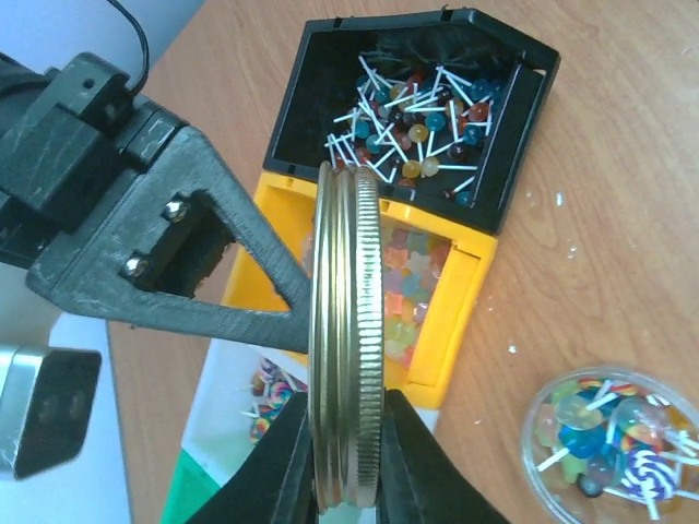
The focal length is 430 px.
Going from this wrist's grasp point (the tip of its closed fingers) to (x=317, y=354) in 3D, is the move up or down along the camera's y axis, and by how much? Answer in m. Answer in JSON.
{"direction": "up", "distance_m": 0.019}

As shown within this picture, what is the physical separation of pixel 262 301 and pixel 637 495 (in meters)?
0.278

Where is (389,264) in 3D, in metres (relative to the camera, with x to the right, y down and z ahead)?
(0.035, 0.000, 0.339)

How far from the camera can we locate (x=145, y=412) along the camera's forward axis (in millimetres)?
537

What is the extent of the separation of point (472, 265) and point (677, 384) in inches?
5.04

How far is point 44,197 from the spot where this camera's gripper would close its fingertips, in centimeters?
9.6

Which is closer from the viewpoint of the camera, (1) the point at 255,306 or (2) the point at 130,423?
(1) the point at 255,306

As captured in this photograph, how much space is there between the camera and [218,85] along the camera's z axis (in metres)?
0.523

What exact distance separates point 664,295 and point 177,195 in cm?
26.1

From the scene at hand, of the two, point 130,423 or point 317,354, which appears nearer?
point 317,354

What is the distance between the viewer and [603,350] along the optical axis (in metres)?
0.256

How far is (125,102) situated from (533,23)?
0.296 metres

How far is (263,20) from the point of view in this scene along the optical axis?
0.486 meters

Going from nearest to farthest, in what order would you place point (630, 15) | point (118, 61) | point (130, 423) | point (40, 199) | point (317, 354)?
point (317, 354), point (40, 199), point (630, 15), point (130, 423), point (118, 61)

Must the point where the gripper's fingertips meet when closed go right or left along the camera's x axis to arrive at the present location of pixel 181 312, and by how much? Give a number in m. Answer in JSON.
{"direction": "left", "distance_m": 0.052}

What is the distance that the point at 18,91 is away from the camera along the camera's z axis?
0.413ft

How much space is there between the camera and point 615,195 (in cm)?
26.1

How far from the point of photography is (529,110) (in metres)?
0.267

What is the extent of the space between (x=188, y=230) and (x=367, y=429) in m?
0.097

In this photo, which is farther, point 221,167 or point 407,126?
point 407,126

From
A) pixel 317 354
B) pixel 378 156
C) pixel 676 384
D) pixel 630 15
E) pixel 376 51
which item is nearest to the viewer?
pixel 317 354

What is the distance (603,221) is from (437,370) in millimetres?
140

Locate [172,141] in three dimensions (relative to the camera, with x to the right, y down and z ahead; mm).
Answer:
(-53, -37, 129)

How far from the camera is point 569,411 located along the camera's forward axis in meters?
0.227

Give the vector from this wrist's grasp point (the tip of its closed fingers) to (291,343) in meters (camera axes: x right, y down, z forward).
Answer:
(-0.019, -0.008, 0.049)

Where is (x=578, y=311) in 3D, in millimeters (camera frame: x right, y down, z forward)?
(146, 30, 266)

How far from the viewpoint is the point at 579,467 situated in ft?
0.766
